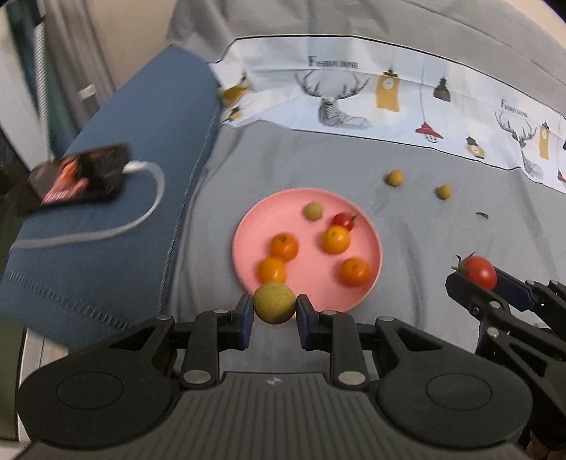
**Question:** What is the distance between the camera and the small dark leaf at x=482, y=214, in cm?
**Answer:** about 39.7 cm

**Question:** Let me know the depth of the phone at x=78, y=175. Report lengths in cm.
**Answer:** about 22.2 cm

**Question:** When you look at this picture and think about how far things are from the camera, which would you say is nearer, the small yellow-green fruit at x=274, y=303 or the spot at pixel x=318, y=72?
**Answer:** the small yellow-green fruit at x=274, y=303

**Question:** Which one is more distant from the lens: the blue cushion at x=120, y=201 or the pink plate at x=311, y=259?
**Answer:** the pink plate

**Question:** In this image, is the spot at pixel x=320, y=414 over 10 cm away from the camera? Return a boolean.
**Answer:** false

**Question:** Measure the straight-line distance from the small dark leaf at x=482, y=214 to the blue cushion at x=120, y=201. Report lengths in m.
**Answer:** about 0.587 m

